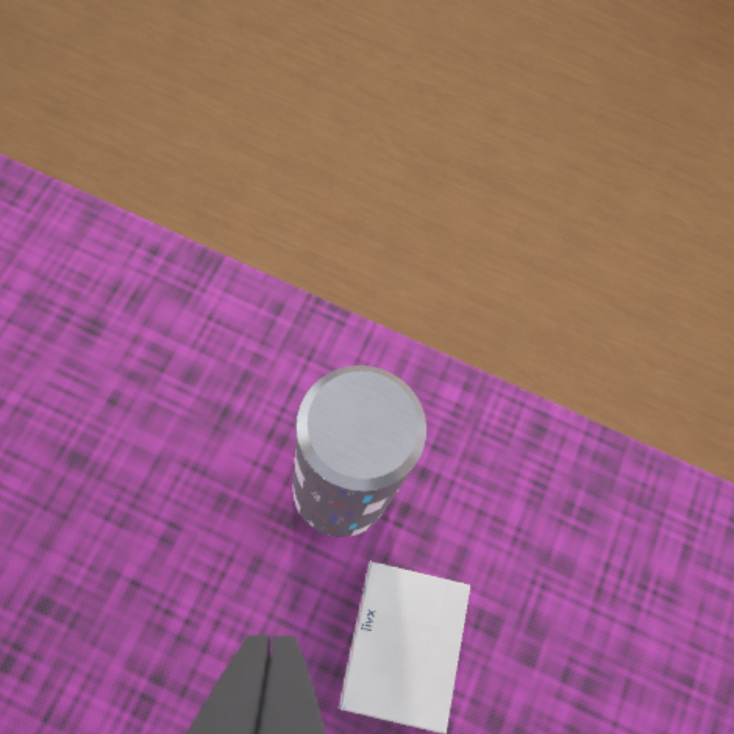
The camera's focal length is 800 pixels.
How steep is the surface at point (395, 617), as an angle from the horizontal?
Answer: approximately 0°
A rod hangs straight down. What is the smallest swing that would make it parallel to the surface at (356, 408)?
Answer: approximately 90°
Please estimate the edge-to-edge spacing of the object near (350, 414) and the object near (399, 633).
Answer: approximately 0.7 in
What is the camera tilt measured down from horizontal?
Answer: approximately 69°
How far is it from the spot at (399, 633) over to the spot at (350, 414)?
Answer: approximately 5.8 in
